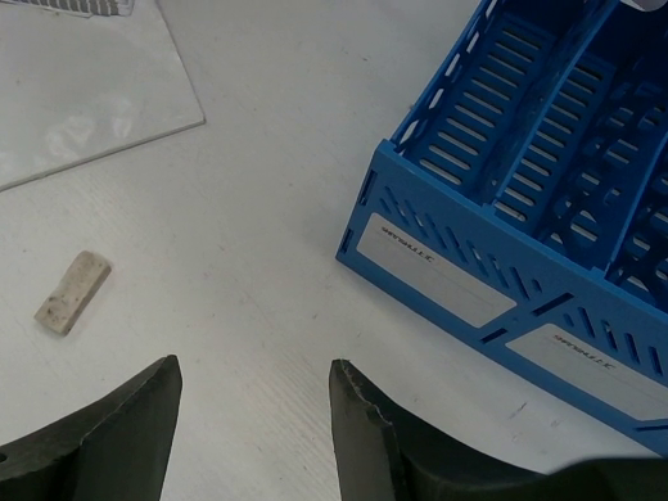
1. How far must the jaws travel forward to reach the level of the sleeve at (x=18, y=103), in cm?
Something like 26.6 centimeters.
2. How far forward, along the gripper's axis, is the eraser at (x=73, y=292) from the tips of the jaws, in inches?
Approx. 5.1 inches.
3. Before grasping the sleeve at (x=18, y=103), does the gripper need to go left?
yes
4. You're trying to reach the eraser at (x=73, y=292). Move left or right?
Looks like left.
